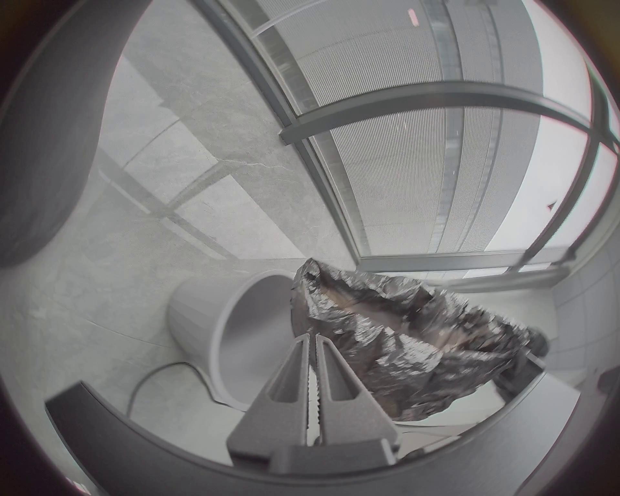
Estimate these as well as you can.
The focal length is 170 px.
For this photo, is point (294, 229) or point (272, 198) closer to the camera? Tell me briefly.

The closer one is point (272, 198).

For this photo, is point (246, 212) or point (183, 199) closer to the camera? Tell me briefly.

The closer one is point (183, 199).

For this photo, is point (178, 371) or point (260, 225) closer to the camera? Tell me briefly.

The closer one is point (178, 371).

Q: distance between point (183, 199) and point (178, 371)? Tell me briefly.

Close to 15.0 inches.

What's the distance from my viewpoint to point (301, 181)? Tell me briefly.

Maybe 29.8 inches.

Length of the straight line joining point (294, 229) and point (260, 225)? Tell me briefly.

About 7.3 inches, straight-line.

In three-dimensional space, how far apart are point (246, 212) and point (301, 181)? Tell me briefly.

roughly 15.0 inches

